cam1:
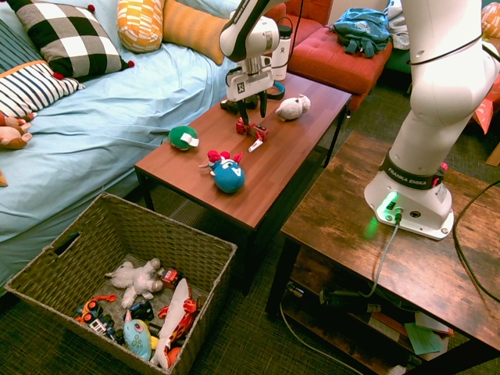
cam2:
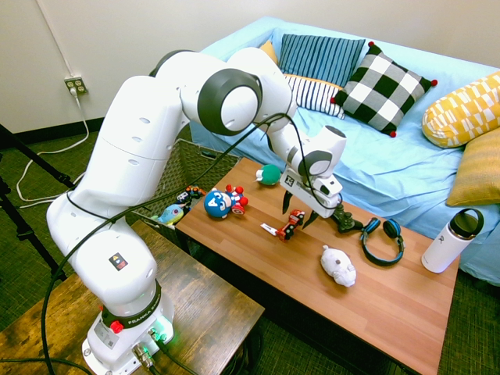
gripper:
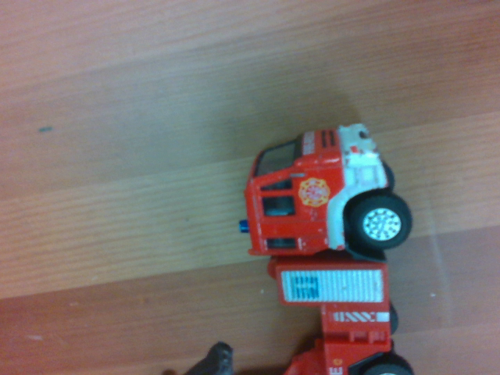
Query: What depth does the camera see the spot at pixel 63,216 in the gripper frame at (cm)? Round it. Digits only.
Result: 18
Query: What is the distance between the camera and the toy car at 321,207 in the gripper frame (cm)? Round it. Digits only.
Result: 13
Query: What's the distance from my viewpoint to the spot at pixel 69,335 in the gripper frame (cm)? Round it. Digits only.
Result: 20
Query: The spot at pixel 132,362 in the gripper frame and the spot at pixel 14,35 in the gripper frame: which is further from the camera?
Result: spot at pixel 132,362 in the gripper frame
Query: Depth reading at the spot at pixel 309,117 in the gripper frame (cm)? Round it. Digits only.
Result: 16
